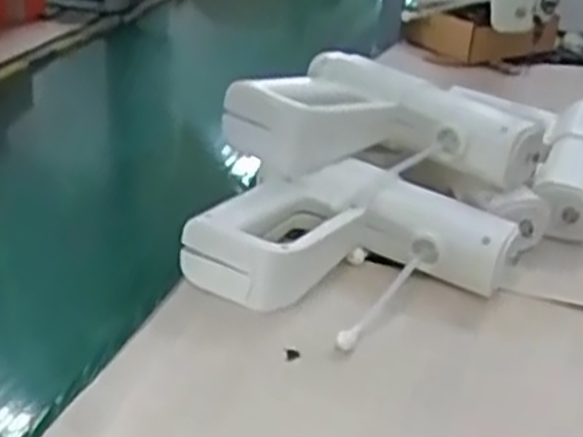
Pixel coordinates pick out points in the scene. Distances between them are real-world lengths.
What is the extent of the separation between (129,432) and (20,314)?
4.035 feet

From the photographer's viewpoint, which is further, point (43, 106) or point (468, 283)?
point (43, 106)

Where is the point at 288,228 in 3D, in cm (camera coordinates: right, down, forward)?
(-0.2, 0.8, 75.6)

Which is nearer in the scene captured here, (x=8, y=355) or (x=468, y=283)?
(x=468, y=283)

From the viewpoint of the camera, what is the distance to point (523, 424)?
600mm

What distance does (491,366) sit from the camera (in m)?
0.66

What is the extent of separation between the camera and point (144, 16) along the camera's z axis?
1.51 meters

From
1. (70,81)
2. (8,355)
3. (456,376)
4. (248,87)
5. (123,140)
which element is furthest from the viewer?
(8,355)

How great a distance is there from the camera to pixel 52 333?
173.5 cm

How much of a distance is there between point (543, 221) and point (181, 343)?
34.1 cm

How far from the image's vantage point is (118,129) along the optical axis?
1544 millimetres

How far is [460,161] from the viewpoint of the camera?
0.77m

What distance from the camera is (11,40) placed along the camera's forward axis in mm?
1285

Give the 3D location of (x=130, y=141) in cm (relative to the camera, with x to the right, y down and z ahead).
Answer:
(-27.7, -13.3, 157.8)

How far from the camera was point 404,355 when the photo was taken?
634mm

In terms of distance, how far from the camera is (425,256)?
0.73 metres

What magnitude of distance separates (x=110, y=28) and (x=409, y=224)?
0.79 m

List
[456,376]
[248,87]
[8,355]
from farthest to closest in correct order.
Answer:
[8,355] → [248,87] → [456,376]

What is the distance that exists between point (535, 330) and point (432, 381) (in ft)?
0.39

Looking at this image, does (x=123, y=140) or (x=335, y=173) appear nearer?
(x=335, y=173)

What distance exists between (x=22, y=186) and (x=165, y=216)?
0.897ft

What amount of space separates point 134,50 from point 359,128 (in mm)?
791

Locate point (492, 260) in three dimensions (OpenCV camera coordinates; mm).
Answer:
(153, 32, 712)
